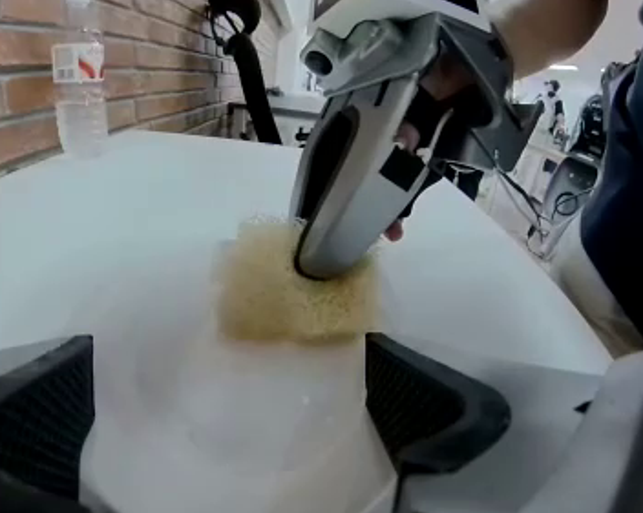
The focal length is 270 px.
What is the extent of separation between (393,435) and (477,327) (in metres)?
0.112

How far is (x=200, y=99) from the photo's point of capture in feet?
2.433

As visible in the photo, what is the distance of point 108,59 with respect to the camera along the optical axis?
29.9cm

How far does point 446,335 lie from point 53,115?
495 millimetres

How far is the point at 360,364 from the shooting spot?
0.138 meters

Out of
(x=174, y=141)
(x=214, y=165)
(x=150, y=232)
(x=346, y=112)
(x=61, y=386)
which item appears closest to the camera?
(x=61, y=386)

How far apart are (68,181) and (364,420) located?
0.334 metres

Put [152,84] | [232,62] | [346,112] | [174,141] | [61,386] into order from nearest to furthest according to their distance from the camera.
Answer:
[61,386], [346,112], [174,141], [152,84], [232,62]

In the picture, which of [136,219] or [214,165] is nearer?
[136,219]

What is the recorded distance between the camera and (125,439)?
0.255ft

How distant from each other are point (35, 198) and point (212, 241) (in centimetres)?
19.5

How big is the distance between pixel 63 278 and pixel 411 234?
27.3 cm

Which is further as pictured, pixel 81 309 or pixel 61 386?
pixel 81 309

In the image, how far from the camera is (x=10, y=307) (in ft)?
0.294

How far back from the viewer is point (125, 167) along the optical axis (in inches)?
10.46

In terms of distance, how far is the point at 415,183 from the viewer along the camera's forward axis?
14.1 cm

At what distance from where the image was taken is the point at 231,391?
4.30 inches

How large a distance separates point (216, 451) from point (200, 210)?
18.7 cm

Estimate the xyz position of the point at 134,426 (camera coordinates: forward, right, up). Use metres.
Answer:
(0.083, -0.064, -0.068)

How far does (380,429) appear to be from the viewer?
98 millimetres

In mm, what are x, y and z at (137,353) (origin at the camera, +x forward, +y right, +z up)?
(106, -80, -48)

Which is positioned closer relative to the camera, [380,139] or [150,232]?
[380,139]

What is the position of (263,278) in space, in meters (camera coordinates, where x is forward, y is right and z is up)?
(0.146, -0.030, -0.012)
